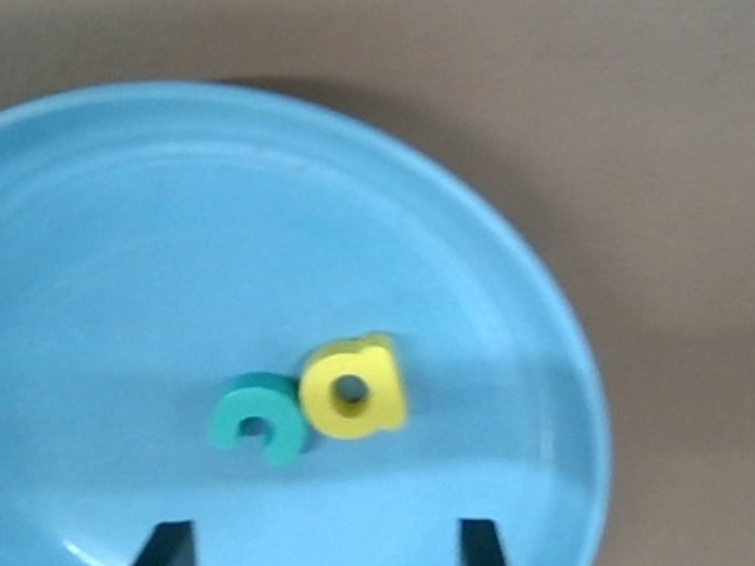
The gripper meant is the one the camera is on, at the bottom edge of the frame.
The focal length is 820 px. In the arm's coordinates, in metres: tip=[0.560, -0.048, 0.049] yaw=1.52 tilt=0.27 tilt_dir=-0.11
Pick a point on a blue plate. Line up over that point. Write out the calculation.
Blue plate: pixel (15, 310)
Going straight down, the gripper lands at: (341, 433)
Error right in the image ≈ -0.082 m
Error up in the image ≈ 0.033 m
Image right, in the arm's axes = (cos(yaw), sin(yaw)) = (cos(1.52), sin(1.52)) = (0.051, 0.999)
Image up, in the arm's axes = (-sin(yaw), cos(yaw)) = (-0.999, 0.051)
Move = error right * image right + error up * image up = -0.082 * (0.051, 0.999) + 0.033 * (-0.999, 0.051) = (-0.037, -0.080) m
New position = tip + move = (0.560, -0.048) + (-0.037, -0.080) = (0.523, -0.128) m
Distance to move = sqrt((-0.037)^2 + (-0.080)^2) = 0.088 m
Lined up to begin with (within 0.02 m)? 0.088 >= 0.02, so no
